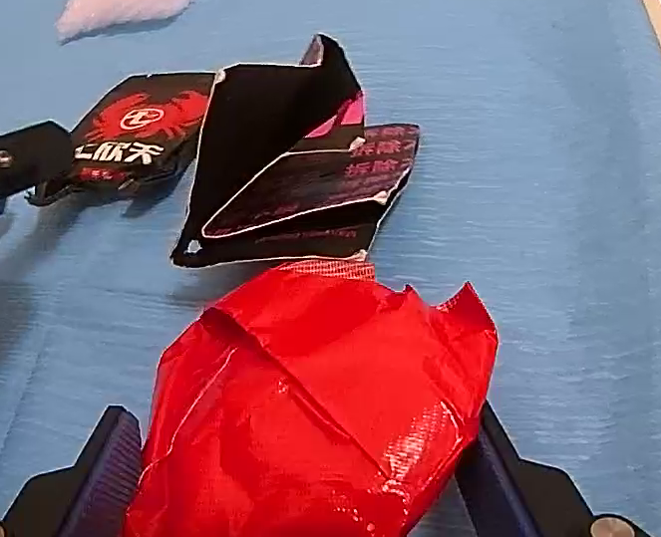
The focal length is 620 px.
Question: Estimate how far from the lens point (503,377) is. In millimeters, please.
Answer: 134 mm or so.

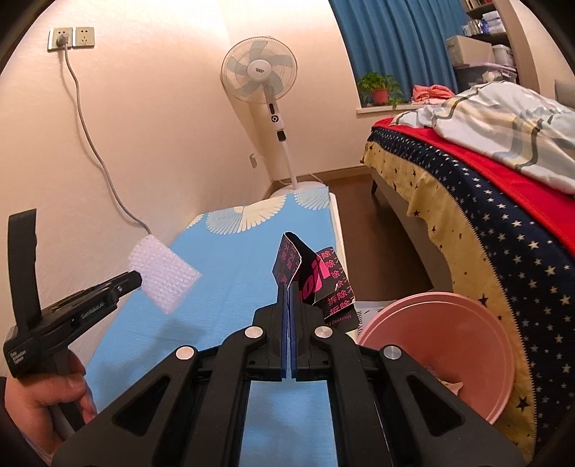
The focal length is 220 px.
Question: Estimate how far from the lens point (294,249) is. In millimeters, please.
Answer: 154 mm or so.

